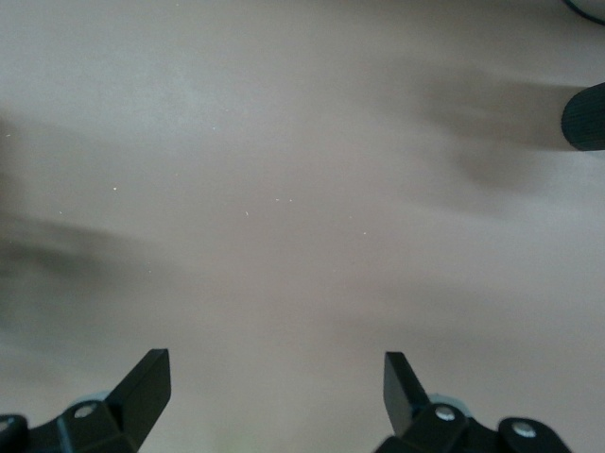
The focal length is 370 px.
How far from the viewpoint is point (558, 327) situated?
60.7cm

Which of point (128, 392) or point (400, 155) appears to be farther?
point (400, 155)

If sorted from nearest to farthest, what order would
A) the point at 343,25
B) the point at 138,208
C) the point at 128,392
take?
the point at 128,392, the point at 343,25, the point at 138,208

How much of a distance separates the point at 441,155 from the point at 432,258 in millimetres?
165

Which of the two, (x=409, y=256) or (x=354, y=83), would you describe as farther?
(x=409, y=256)

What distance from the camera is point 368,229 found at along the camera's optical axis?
59.0 centimetres

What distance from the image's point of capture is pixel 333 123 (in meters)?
0.566

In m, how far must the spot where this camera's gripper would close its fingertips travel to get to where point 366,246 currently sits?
0.446

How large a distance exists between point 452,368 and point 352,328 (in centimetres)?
18.7

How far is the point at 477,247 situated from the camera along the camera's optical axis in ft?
1.936

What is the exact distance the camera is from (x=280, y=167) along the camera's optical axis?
0.579 meters

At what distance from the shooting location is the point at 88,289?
2.036 ft

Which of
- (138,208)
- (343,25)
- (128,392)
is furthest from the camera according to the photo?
(138,208)

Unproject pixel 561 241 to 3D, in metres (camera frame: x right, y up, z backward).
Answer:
(0.413, -0.021, -0.584)

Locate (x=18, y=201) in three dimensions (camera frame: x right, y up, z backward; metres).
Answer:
(-0.474, 0.044, -0.600)

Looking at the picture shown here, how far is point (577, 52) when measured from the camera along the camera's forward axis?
0.540 m

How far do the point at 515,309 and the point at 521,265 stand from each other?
0.075 meters

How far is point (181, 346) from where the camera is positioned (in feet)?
2.073

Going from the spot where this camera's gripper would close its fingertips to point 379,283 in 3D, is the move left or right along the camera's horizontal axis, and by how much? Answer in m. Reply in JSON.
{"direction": "right", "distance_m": 0.134}

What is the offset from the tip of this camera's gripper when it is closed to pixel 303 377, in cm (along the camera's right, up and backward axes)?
(0.9, -20.0, -47.0)

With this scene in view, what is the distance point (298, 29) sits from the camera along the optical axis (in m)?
0.546

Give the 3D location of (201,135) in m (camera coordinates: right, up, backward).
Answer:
(-0.162, 0.146, -0.574)

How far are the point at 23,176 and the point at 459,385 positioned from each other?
0.813 m

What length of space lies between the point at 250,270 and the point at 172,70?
13.26 inches

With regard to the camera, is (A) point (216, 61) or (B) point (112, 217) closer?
(A) point (216, 61)

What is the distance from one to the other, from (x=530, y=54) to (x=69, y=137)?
2.380 feet

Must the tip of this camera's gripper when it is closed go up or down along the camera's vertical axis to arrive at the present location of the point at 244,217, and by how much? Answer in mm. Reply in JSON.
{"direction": "up", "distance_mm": 77}
